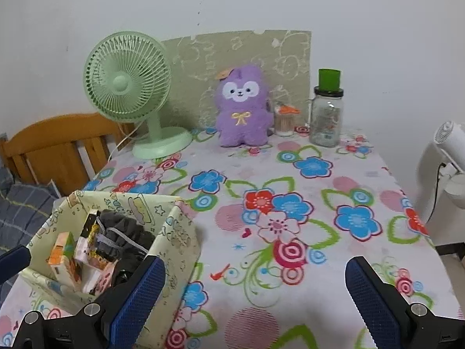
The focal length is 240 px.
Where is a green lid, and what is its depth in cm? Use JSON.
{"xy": [329, 76], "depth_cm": 47.7}
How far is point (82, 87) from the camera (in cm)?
61.3
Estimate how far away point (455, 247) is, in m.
1.018
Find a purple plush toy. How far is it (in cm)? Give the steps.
Position in the image: (244, 119)
Edge pixels: (216, 106), (266, 104)
Size in pixels = √((266 - 216)² + (106 - 104)²) = 50 px
True size ≈ 12.4 cm
Depth = focal length · true size / size in pixels = 240 · 12.4 / 50 = 59.5 cm
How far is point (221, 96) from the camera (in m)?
0.569
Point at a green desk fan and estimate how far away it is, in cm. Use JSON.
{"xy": [127, 69], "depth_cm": 39.8}
